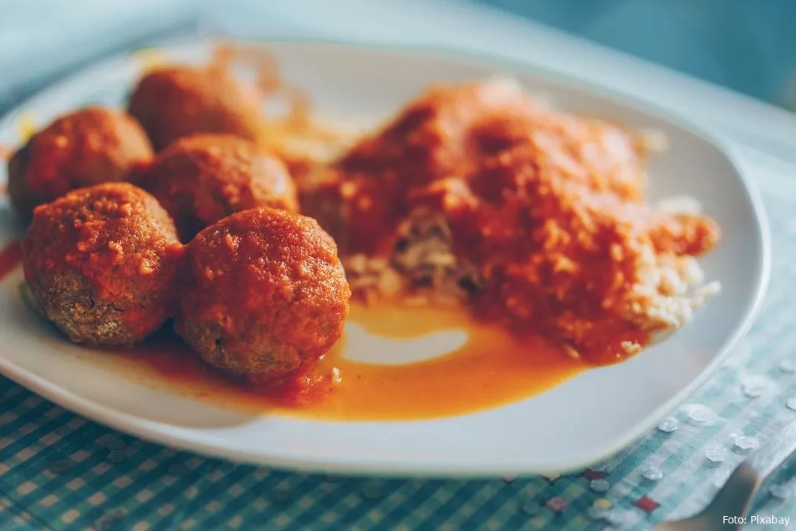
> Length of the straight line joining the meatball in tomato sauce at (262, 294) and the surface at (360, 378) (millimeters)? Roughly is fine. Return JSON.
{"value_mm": 47}
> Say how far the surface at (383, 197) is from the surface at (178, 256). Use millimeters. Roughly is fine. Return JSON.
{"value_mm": 98}
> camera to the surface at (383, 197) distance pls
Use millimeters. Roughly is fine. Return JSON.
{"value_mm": 460}
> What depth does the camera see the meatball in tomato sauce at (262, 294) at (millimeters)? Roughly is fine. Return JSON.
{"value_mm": 367}
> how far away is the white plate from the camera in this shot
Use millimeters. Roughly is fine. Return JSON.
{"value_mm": 358}
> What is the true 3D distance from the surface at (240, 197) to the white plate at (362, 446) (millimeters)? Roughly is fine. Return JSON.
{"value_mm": 90}
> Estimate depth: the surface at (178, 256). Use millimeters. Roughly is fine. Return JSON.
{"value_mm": 384}
